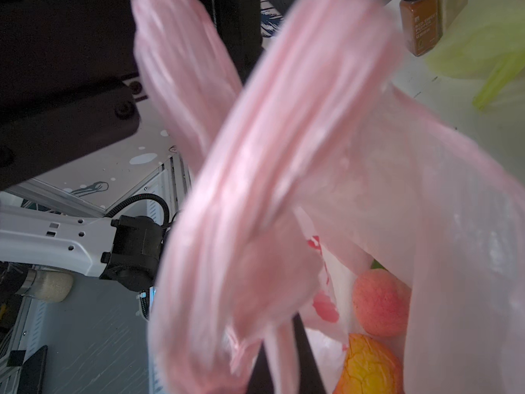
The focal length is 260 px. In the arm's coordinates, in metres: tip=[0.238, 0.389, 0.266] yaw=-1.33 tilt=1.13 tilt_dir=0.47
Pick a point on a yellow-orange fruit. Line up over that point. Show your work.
Yellow-orange fruit: at (369, 385)
Where the gripper would land: (371, 352)
Error right in the picture ≈ -0.005 m
Error up in the picture ≈ -0.022 m
Picture right, in the arm's axes = (cos(yaw), sin(yaw)) = (cos(-1.33), sin(-1.33)) = (0.238, -0.971)
Picture up, in the arm's axes = (-sin(yaw), cos(yaw)) = (0.971, 0.238)
Move = error right * picture right + error up * picture up = -0.005 * (0.238, -0.971) + (-0.022) * (0.971, 0.238) = (-0.023, 0.000) m
Target = tip + move = (0.238, 0.389) + (-0.023, 0.000) = (0.215, 0.389) m
Length of the move = sqrt((-0.023)^2 + 0.000^2) = 0.023 m
Already lined up (within 0.02 m)? 0.023 >= 0.02, so no
